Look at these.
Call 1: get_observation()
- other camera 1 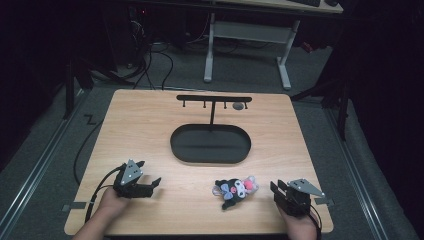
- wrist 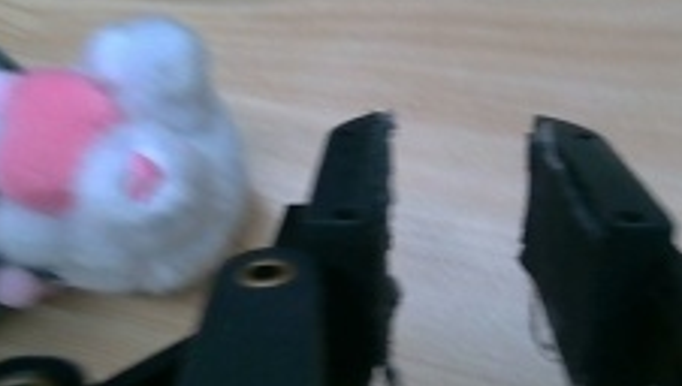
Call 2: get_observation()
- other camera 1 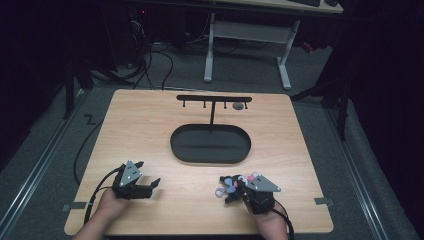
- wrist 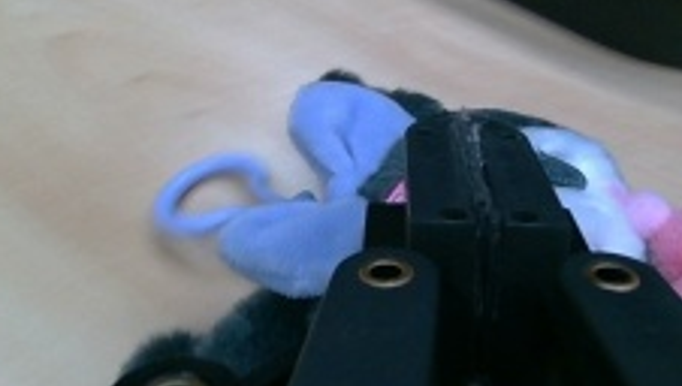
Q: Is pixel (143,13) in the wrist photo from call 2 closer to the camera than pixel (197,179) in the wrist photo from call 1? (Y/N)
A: N
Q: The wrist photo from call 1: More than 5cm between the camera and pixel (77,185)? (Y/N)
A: Y
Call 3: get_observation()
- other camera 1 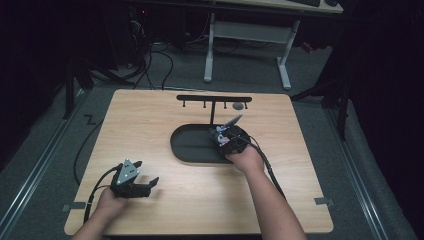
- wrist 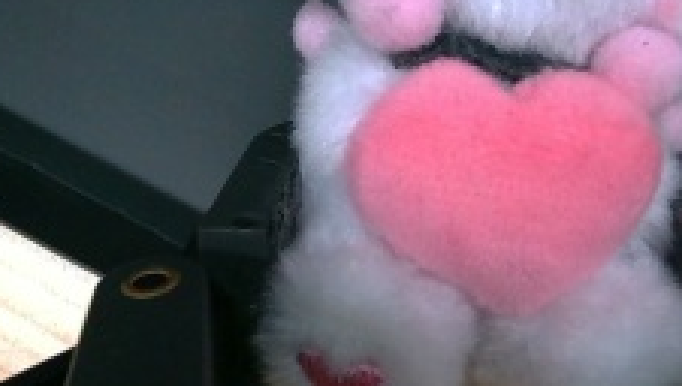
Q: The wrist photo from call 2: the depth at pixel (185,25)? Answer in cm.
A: 20.0
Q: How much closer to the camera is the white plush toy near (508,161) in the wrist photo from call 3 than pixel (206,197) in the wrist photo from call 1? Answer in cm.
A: 6.9
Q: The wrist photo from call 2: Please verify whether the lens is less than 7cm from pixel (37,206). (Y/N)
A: N
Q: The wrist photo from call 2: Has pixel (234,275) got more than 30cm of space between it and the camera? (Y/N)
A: N
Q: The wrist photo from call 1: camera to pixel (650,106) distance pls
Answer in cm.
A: 17.2
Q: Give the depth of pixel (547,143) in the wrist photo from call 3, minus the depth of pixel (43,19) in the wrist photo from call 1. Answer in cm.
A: -15.7
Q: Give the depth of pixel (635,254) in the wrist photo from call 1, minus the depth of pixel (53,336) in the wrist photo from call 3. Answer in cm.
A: -7.0
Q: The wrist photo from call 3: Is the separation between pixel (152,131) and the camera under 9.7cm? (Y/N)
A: N
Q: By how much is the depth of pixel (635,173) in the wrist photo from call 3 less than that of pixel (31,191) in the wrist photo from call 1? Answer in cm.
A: 5.9
